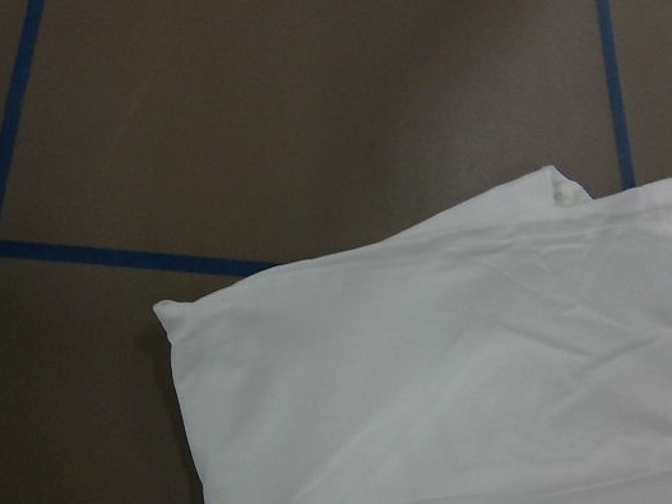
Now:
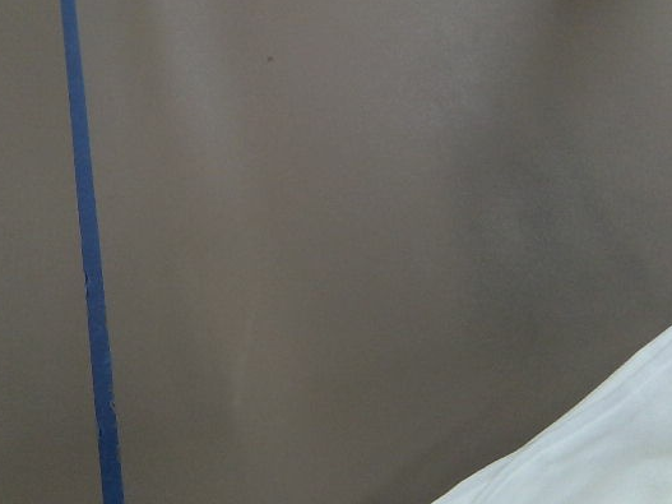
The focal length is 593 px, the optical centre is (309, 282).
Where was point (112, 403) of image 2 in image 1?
[24, 106]
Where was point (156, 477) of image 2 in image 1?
[41, 166]
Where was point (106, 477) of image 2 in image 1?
[1, 155]
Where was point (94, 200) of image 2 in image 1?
out of view
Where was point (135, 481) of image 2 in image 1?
[24, 165]
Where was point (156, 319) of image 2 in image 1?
[79, 56]
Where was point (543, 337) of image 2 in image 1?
[378, 158]
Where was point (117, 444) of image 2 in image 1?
[18, 135]
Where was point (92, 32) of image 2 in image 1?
out of view
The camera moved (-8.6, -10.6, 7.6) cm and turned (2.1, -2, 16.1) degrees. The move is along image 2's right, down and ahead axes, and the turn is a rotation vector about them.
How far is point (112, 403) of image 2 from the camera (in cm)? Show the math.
Match in image 1: (24, 106)
Lens distortion: small
Corrected for the turn = (24, 106) rotated by (-2.1, 2, -16.1) degrees = (17, 212)
Disparity in y = 212 - 403 = -191 px
Pixels from centre = 212 - 282 = -70 px
Depth = (focal length * move down - pixels from centre * move ahead) / disparity = (593 * (-10.6) - (-70) * 7.6) / (-191) = (-6285.8 - (-532)) / (-191) = -5753.8 / (-191) = 30.1 cm
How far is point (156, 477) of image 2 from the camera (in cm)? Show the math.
Match in image 1: (41, 166)
Lens distortion: small
Corrected for the turn = (41, 166) rotated by (-2.1, 2, -16.1) degrees = (48, 264)
Disparity in y = 264 - 477 = -213 px
Pixels from centre = 264 - 282 = -18 px
Depth = (focal length * move down - pixels from centre * move ahead) / disparity = (593 * (-10.6) - (-18) * 7.6) / (-213) = (-6285.8 - (-136.8)) / (-213) = -6149 / (-213) = 28.9 cm
